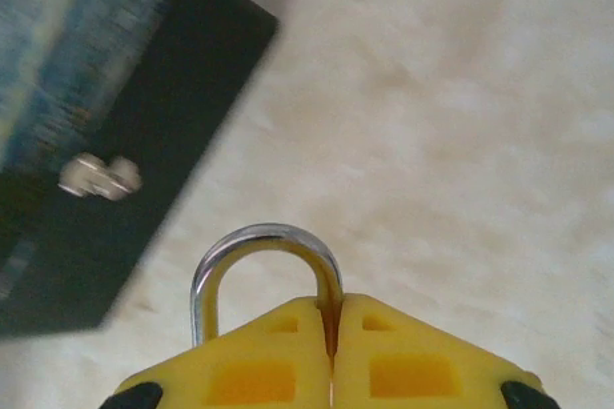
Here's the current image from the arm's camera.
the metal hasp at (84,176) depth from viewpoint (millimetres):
267
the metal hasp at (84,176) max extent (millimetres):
44
